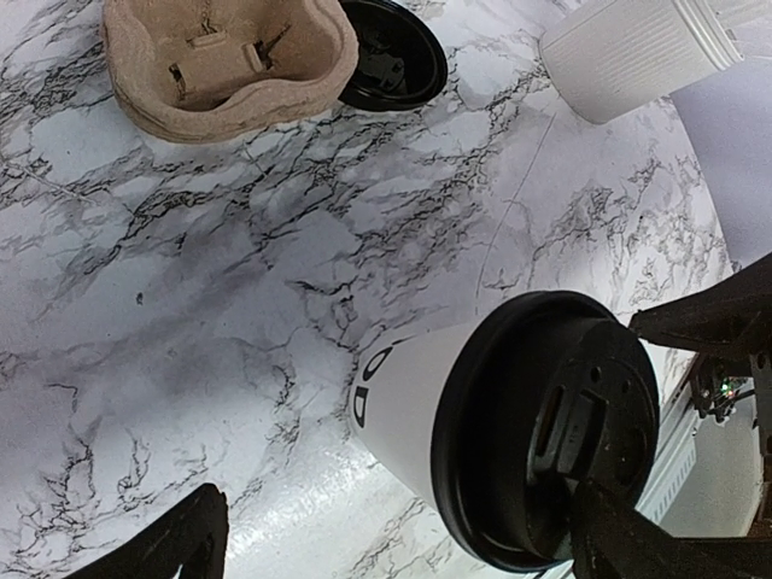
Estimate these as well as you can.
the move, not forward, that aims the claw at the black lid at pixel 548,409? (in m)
Right by 0.036 meters, up by 0.026 meters
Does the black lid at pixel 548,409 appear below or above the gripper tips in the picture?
Above
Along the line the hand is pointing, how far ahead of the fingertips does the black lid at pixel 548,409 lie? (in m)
0.008 meters
